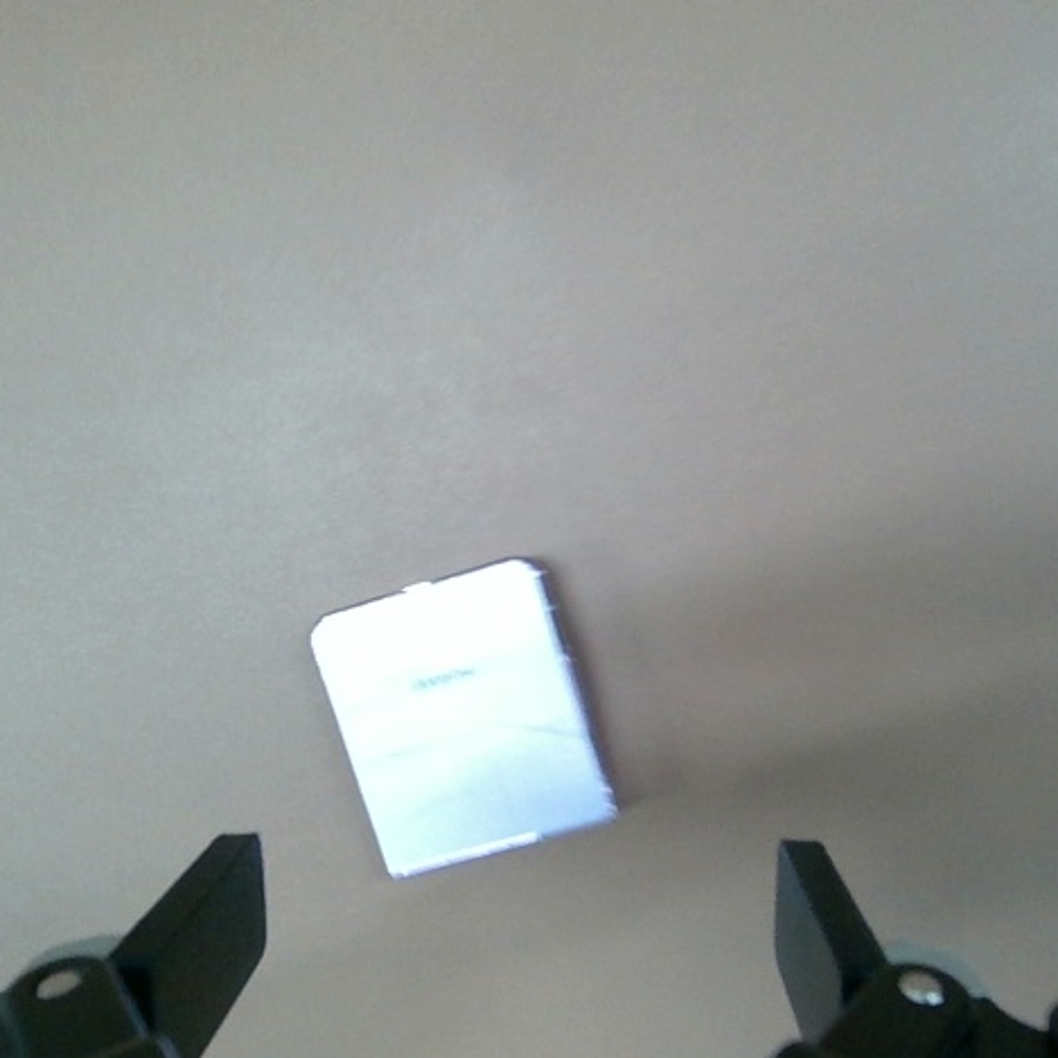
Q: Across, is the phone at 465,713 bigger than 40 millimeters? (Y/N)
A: Y
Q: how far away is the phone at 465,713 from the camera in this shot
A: 28.2 centimeters
